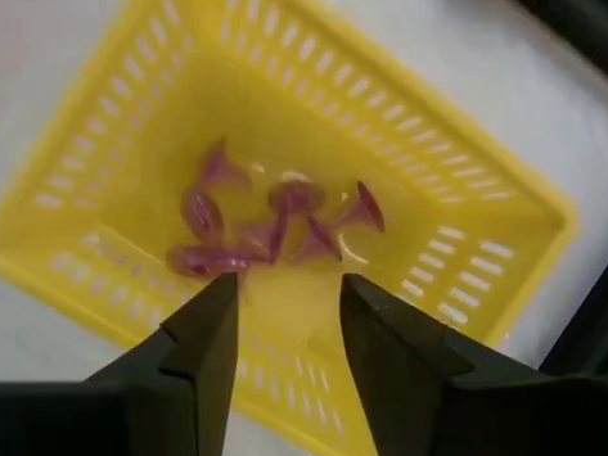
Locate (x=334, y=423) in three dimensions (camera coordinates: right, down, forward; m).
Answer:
(0.011, 0.070, 0.152)

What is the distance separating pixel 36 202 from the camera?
117 millimetres

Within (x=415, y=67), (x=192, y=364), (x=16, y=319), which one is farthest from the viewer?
(x=415, y=67)

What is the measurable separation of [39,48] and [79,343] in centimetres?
12.1

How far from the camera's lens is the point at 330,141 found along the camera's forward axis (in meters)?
0.178

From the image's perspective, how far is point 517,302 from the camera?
0.476 ft

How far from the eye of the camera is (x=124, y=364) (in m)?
0.060

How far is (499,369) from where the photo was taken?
0.066m

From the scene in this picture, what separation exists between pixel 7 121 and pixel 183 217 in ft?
0.258

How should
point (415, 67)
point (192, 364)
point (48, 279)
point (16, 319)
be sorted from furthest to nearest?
1. point (415, 67)
2. point (16, 319)
3. point (48, 279)
4. point (192, 364)

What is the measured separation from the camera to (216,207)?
0.172m

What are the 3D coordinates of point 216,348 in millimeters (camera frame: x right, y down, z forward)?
(-15, 21, 71)

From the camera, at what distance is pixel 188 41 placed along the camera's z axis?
0.492 feet

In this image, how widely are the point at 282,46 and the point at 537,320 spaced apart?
7.01 inches

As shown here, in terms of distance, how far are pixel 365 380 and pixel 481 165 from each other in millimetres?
88

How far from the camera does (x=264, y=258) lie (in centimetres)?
17.6

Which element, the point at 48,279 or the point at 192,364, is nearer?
the point at 192,364

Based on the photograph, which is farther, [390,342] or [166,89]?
[166,89]

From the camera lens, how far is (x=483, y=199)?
165 millimetres

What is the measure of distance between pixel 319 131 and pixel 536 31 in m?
0.110

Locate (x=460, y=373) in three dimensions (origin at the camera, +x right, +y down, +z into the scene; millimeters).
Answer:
(23, 21, 64)

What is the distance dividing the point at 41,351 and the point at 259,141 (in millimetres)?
128
